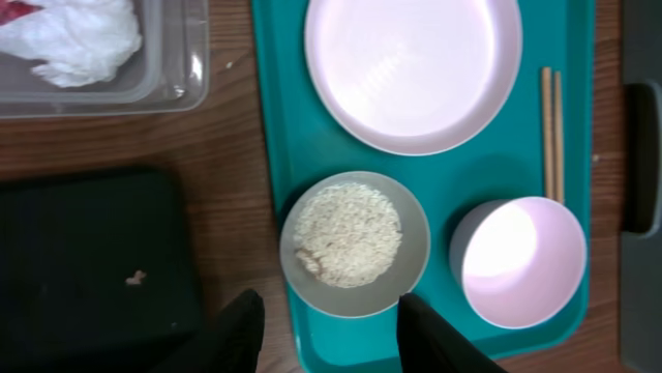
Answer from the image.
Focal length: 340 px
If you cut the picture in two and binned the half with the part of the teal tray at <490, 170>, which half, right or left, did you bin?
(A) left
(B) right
(B) right
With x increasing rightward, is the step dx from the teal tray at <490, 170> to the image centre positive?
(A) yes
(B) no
(B) no
